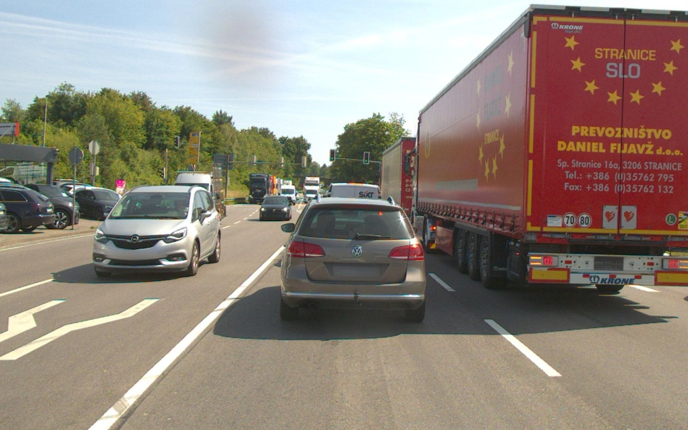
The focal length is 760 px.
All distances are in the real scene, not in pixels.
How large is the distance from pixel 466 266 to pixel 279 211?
29715 mm

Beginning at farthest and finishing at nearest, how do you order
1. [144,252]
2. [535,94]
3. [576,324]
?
[144,252]
[535,94]
[576,324]

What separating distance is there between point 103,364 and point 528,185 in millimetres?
5769

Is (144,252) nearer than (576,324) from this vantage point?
No

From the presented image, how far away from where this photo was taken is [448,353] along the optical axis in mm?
7399

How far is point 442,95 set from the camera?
18443 millimetres

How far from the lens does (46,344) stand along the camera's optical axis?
25.9 ft

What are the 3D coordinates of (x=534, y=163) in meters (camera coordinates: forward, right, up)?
(10.01, 2.55, 0.66)

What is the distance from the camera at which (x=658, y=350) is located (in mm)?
7608

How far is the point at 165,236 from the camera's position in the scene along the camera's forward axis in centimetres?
1395

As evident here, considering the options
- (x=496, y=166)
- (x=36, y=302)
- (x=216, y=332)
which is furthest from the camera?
(x=496, y=166)

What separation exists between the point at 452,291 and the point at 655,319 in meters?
3.52

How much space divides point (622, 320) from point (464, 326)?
2.30 m

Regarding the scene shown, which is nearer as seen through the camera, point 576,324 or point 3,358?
point 3,358

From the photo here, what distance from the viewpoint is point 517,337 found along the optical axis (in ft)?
27.0

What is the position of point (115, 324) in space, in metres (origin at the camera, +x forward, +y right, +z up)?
(8.89, -2.64, -1.21)

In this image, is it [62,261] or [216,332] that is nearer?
[216,332]

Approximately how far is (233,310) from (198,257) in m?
4.95

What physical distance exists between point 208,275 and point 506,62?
6556 millimetres

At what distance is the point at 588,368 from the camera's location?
22.2 feet

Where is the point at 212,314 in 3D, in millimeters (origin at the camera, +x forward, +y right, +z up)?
(9544, -1635, -1180)

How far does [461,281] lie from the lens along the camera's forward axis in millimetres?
13820

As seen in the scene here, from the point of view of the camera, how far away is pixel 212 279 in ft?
44.7
